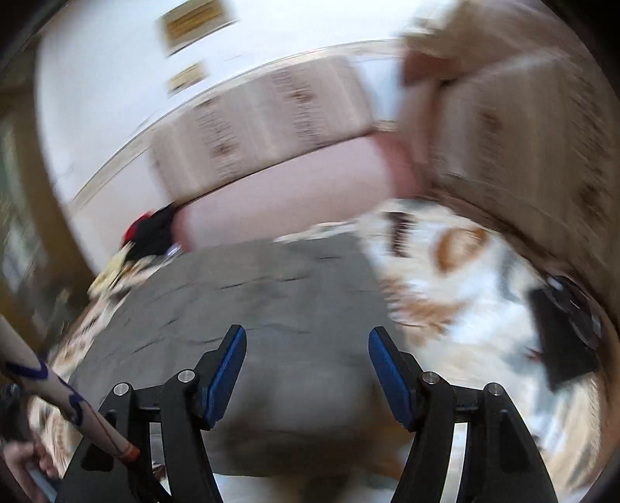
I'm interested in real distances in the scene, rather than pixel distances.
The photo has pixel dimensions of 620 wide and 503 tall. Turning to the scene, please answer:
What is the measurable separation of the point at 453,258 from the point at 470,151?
0.878 feet

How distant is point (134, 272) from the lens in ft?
2.474

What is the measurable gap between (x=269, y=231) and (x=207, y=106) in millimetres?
488

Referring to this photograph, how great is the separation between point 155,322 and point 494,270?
0.488 metres

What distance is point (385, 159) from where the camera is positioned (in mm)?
603

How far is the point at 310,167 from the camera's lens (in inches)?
25.27

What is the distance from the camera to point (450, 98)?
39.6 cm

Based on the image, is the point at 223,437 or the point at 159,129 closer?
the point at 223,437

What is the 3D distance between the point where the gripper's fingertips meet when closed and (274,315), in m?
0.108

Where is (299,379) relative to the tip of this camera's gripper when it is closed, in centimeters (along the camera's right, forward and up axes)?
(-0.7, 4.4, -5.1)

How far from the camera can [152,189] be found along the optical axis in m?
0.905

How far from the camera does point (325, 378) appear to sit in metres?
0.168

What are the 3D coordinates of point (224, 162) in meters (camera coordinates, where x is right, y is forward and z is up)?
(-0.256, 0.663, 0.330)

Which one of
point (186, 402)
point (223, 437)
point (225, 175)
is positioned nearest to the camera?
point (186, 402)

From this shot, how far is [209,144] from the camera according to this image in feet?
2.100

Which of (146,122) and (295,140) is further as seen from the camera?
(146,122)

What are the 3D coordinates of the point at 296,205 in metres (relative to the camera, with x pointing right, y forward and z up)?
(-0.028, 0.647, 0.174)

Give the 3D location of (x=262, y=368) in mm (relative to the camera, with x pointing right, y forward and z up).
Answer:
(-37, 187, -84)

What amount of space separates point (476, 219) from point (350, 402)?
1.507 ft

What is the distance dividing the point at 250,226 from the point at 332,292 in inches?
19.43

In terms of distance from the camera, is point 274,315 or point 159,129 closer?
point 274,315

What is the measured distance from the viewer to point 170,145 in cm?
63.1

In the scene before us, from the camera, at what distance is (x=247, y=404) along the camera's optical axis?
0.526 ft

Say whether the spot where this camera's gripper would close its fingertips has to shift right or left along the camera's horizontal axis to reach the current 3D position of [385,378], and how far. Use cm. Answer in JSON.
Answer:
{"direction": "right", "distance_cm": 3.2}

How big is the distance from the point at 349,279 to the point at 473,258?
9.41 inches

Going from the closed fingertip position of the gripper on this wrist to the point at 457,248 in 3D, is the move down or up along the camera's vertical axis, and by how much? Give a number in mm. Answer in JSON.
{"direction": "up", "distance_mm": 70}

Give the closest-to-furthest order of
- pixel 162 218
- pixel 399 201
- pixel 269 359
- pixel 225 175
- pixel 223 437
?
pixel 223 437, pixel 269 359, pixel 399 201, pixel 225 175, pixel 162 218
